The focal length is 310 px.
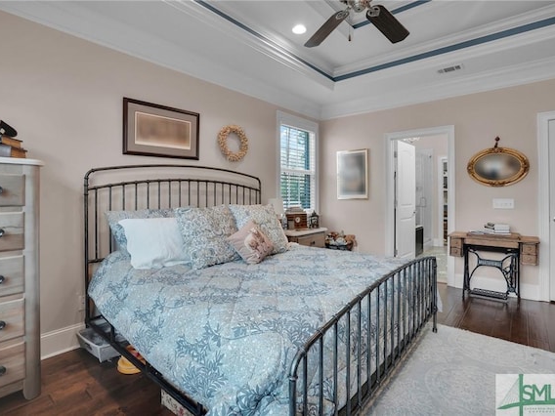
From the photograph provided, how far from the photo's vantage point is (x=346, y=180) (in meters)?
5.08

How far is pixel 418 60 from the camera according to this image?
12.1 ft

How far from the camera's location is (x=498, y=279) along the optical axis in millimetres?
3803

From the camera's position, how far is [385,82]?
414 cm

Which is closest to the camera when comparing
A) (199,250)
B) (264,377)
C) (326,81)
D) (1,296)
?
(264,377)

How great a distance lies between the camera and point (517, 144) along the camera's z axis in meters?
3.67

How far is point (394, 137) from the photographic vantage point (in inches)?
182

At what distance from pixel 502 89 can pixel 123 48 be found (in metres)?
4.30

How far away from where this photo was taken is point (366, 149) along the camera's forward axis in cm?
487

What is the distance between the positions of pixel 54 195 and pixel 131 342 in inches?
56.4

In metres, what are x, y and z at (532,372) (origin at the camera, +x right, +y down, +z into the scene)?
(1.77, 1.14, 2.09)

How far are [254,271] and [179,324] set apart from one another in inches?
30.2

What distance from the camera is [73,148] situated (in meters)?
2.54

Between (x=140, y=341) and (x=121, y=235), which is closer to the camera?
(x=140, y=341)

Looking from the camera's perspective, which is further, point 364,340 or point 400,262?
point 400,262

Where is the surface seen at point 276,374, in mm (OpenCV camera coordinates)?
(-4, 582, 1069)

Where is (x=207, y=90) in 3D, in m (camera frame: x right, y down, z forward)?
(-0.80, -1.36, 3.54)

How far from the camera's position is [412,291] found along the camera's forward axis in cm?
221

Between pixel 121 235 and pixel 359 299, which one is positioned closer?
pixel 359 299

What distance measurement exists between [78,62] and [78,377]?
243cm

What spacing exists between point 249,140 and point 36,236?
2.67 meters

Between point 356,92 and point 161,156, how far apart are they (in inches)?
118

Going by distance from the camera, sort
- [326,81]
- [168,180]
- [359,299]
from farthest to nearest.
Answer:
[326,81] → [168,180] → [359,299]
